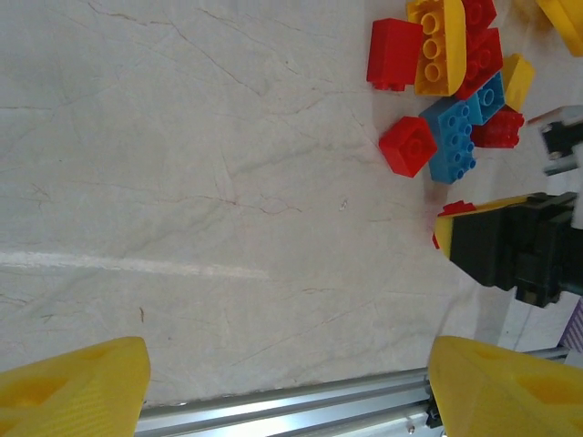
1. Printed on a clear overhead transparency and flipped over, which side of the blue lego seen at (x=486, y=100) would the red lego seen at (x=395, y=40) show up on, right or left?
Right.
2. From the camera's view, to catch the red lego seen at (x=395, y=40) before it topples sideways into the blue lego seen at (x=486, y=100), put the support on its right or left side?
Right.
